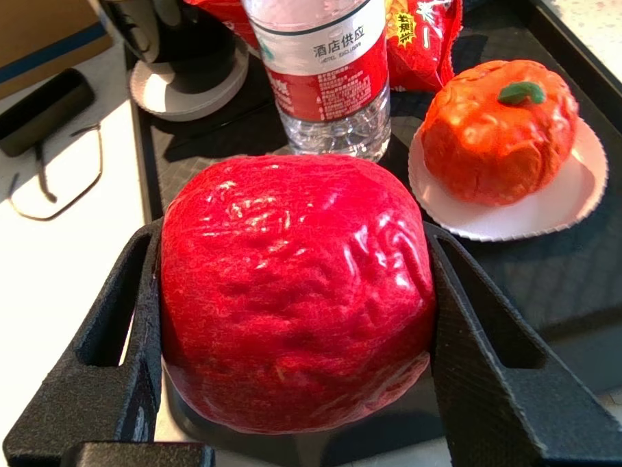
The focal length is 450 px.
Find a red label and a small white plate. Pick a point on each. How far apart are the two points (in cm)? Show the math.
Red label: at (319, 98), depth ≈ 23.7 cm
Small white plate: at (563, 203), depth ≈ 24.5 cm
Difference in the image plane ≈ 14.8 cm
Depth difference = 24.5 - 23.7 = 0.8 cm
Distance = √(difference in the image plane² + depth difference²) = √(14.8² + 0.8²) = 14.8 cm
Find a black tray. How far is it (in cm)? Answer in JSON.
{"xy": [593, 278], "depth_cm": 24.2}
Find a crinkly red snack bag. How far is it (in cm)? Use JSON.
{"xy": [423, 25], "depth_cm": 29.5}
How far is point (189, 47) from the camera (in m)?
0.348
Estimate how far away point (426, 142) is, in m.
0.263
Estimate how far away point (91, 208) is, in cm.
37.8
